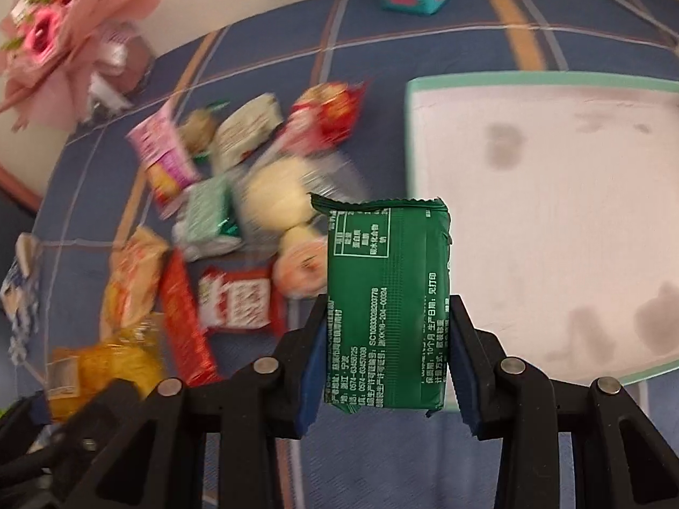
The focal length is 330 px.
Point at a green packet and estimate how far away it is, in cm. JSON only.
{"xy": [389, 249], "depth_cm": 10.2}
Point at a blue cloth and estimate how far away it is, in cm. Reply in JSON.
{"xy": [371, 472], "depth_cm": 15.9}
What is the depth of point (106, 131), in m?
0.390
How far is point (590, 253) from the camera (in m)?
0.190
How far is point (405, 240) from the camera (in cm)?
10.2
